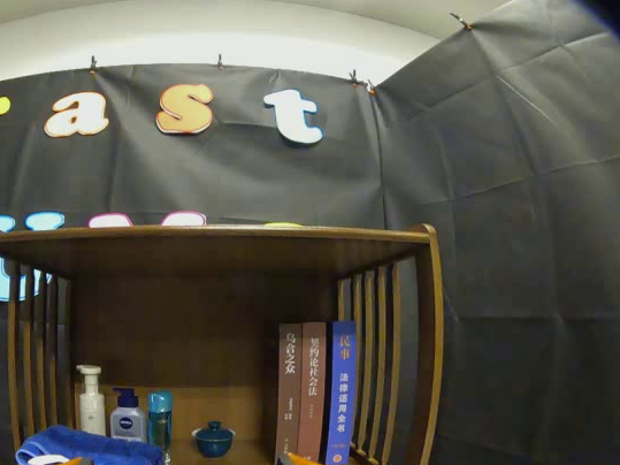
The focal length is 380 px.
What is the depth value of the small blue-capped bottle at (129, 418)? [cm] 47 centimeters
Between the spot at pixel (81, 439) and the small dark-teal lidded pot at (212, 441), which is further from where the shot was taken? the small dark-teal lidded pot at (212, 441)
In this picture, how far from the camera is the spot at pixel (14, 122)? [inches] 41 inches
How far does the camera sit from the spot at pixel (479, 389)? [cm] 84 centimeters
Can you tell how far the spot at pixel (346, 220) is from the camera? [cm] 133 centimeters
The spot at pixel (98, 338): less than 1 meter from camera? yep
